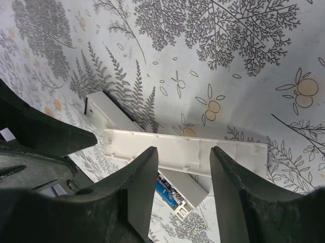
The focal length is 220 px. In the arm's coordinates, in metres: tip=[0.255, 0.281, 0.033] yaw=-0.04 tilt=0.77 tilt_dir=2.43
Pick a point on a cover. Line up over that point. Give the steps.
Cover: pixel (185, 152)
Spot straight below the gripper: (205, 136)
Gap right in the image ~ -0.011 m
Gap up in the image ~ -0.013 m
Image right, in the arm's axes = (cos(yaw), sin(yaw)) = (cos(-0.04), sin(-0.04)) = (0.999, -0.040)
Image up, in the arm's axes = (-sin(yaw), cos(yaw)) = (0.040, 0.999)
Move = gap right * image right + gap up * image up = -0.011 * (0.999, -0.040) + (-0.013) * (0.040, 0.999) = (-0.012, -0.013) m
Goal = tip + move = (0.255, 0.281) + (-0.012, -0.013) = (0.243, 0.268) m
Length of the move = sqrt((-0.012)**2 + (-0.013)**2) = 0.018 m
Lined up already (within 0.02 m)? 0.018 < 0.02, so yes
